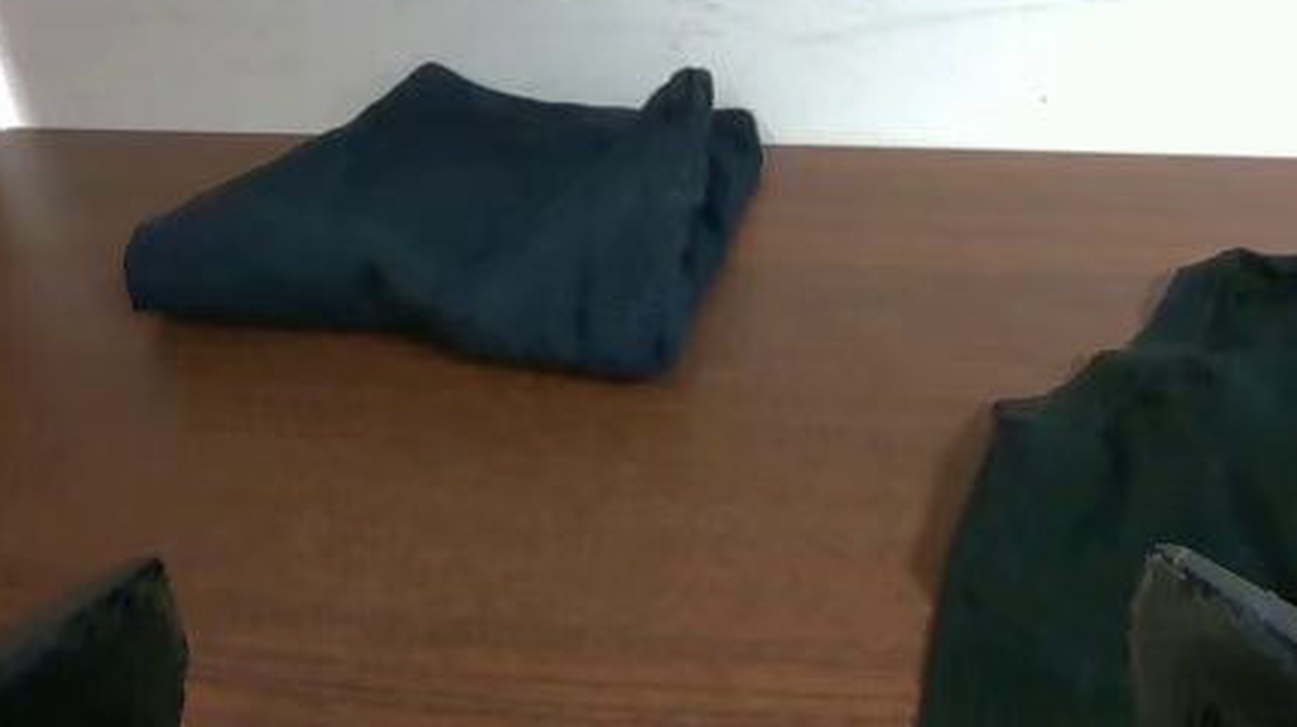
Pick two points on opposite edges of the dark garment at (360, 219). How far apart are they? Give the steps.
Physical size ≈ 28.3 cm
Edge pixels: (155, 217), (737, 224)
Size in pixels = sqrt((737 - 155)^2 + (224 - 217)^2) = 582 px
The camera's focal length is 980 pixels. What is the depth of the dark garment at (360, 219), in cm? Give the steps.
Distance from the camera = focal length * physical size / size in pixels = 980 * 28.3 / 582 = 47.7 cm
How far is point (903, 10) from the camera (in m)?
0.58
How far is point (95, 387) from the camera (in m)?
0.42
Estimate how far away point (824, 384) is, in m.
0.41
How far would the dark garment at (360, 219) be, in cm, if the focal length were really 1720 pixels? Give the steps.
Distance from the camera = focal length * physical size / size in pixels = 1720 * 28.3 / 582 = 83.6 cm
